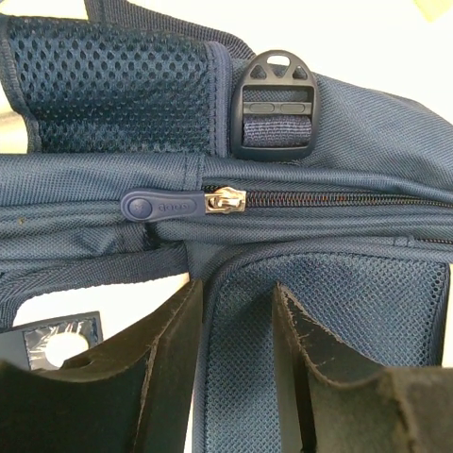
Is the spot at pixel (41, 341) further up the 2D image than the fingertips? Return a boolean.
False.
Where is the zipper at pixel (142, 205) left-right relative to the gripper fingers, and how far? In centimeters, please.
Measured sideways from the fingers, the position of the zipper at pixel (142, 205) is 3.4 cm left.
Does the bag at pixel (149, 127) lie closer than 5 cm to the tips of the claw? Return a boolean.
false
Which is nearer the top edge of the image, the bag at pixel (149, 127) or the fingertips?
The bag at pixel (149, 127) is nearer the top of the image than the fingertips.
